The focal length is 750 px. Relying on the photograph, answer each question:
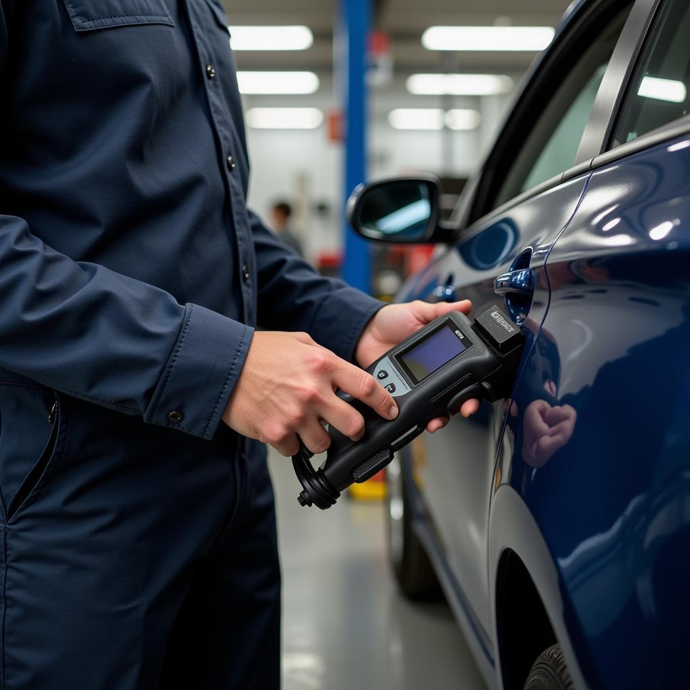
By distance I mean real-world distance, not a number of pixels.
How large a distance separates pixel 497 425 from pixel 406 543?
149 centimetres

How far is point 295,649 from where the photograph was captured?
2.21 meters

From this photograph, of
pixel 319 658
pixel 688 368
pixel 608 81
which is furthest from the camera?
pixel 319 658

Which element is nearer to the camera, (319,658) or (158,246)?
(158,246)

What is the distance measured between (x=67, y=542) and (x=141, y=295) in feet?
1.02

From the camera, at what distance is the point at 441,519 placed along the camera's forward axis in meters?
1.62

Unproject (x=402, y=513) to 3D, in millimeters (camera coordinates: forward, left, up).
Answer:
(2385, -184, -538)

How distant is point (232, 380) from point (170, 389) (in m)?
0.07

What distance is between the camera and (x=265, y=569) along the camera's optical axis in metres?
1.20

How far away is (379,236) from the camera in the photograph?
1.87 metres

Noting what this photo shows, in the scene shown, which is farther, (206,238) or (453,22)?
(453,22)

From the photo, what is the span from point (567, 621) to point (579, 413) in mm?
199

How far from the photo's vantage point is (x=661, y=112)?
0.88 meters

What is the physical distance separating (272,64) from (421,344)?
12428 millimetres

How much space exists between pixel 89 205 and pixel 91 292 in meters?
0.13

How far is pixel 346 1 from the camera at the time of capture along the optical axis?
4.62m

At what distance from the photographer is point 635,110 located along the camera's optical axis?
92 cm

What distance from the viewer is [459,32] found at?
9781 mm

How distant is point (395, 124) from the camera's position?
14.9 m

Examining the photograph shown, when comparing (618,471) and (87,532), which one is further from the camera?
(87,532)

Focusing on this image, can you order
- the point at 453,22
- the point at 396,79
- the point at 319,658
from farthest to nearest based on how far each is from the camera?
the point at 396,79 > the point at 453,22 > the point at 319,658

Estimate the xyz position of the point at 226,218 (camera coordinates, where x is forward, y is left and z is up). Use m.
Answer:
(1.06, 0.17, 0.18)

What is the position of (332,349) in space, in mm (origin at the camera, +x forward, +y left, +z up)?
(1231, 21, -7)
